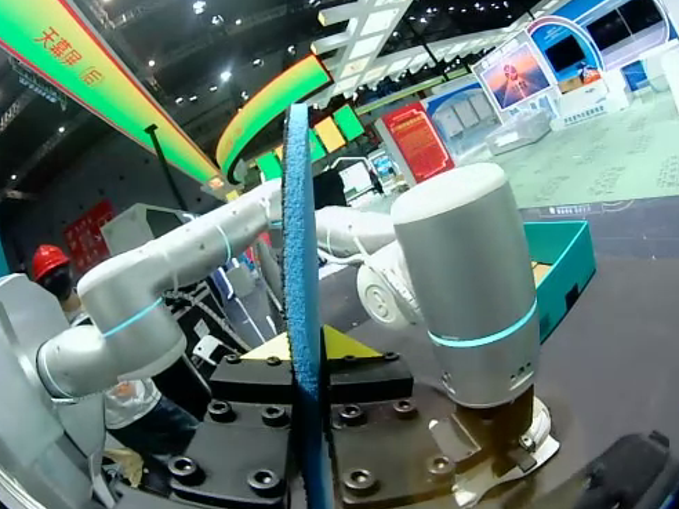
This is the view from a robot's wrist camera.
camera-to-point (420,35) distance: 7.00 metres.
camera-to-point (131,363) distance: 0.33 metres.
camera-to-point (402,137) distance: 7.29 metres.
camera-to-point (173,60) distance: 4.62 metres.
